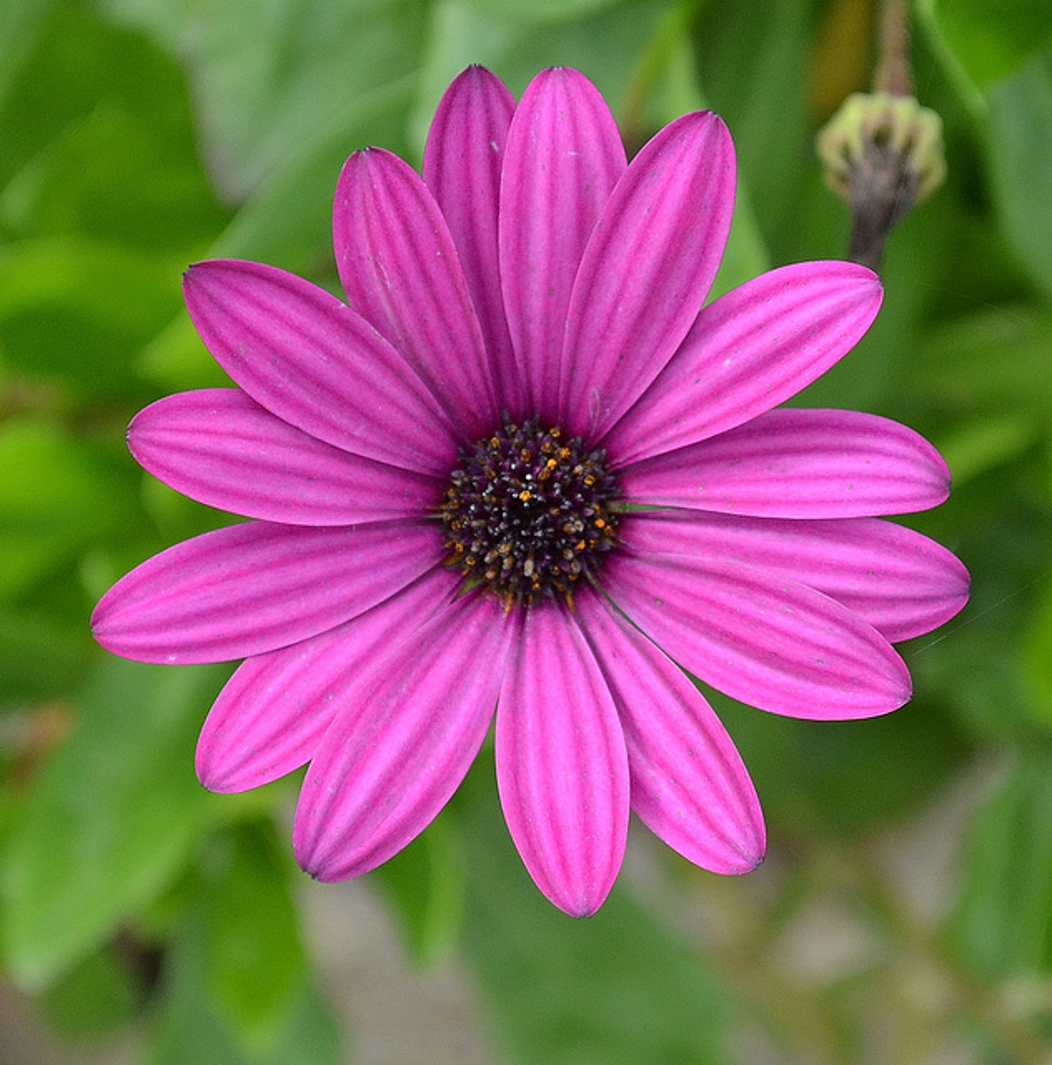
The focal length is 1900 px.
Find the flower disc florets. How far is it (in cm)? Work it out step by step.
Position in the image: (530, 513)
Opposite edges: (501, 599), (556, 428)
Size in the image = √((556 - 501)² + (599 - 428)²) = 180 px
True size ≈ 1.5 cm
Depth = focal length · true size / size in the image = 1900 · 1.5 / 180 = 15.8 cm
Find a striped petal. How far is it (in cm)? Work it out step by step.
Position in the image: (258, 588)
Opposite edges: (92, 624), (441, 548)
Size in the image = √((441 - 92)² + (624 - 548)²) = 357 px
True size ≈ 2.5 cm
Depth = focal length · true size / size in the image = 1900 · 2.5 / 357 = 13.3 cm
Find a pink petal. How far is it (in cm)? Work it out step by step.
Position in the image: (553, 213)
Opposite edges: (530, 406), (570, 70)
Size in the image = √((570 - 530)² + (406 - 70)²) = 338 px
True size ≈ 2.3 cm
Depth = focal length · true size / size in the image = 1900 · 2.3 / 338 = 12.9 cm
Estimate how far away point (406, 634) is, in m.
0.14
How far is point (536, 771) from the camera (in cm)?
13.9
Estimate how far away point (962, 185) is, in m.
0.21
